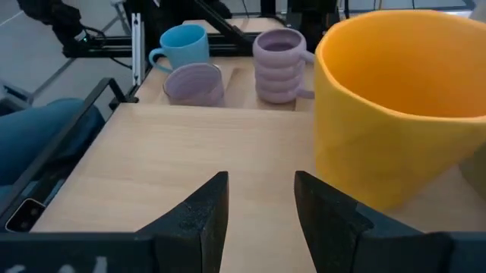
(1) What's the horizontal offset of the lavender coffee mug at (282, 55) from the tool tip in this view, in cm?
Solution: right: 5.1 centimetres
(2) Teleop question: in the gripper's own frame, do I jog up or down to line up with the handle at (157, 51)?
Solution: up
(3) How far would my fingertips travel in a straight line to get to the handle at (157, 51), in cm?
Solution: 44.5 centimetres
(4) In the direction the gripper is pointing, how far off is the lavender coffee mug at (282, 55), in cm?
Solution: 29.6 centimetres
